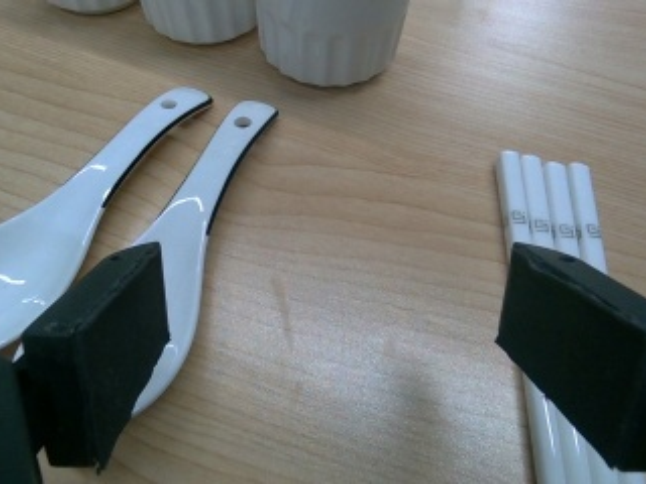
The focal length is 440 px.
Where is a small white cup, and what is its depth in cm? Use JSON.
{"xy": [328, 39], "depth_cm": 16.4}
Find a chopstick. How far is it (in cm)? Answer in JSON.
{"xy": [542, 220], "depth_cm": 14.9}
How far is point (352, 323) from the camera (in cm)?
13.7
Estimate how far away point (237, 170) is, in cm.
16.8
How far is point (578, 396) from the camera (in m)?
0.075
